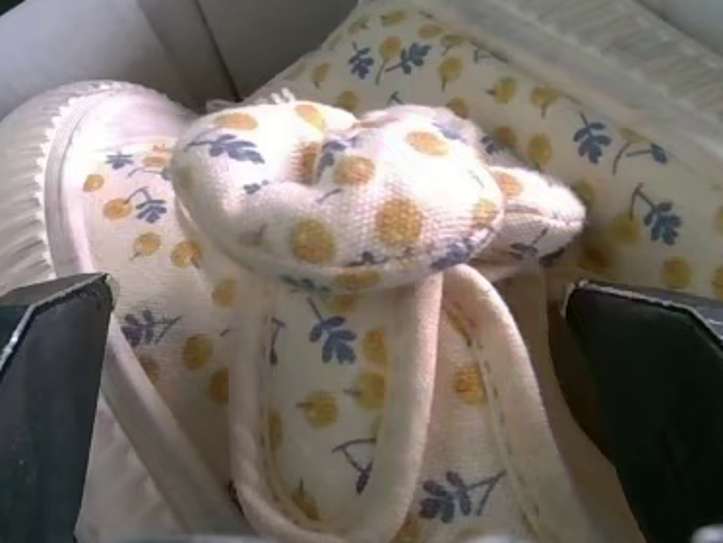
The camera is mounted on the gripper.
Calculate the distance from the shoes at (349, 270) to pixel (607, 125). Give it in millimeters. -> 60
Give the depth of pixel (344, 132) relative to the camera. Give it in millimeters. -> 102
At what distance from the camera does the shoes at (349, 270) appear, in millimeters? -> 95
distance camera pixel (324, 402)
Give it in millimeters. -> 102
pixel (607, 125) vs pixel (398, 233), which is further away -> pixel (607, 125)
